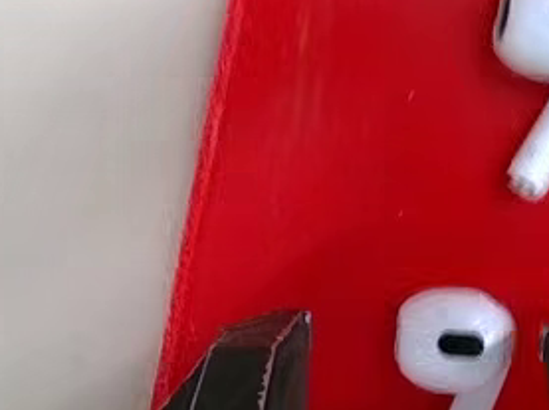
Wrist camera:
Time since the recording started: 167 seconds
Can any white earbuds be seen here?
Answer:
Yes, white earbuds can be seen on the right side.
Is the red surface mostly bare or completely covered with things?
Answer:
The red surface is mostly bare.
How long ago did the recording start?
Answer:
The recording started 167 seconds ago.
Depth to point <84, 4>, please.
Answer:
10.8 centimeters
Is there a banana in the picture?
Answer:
No, there is no banana in view.
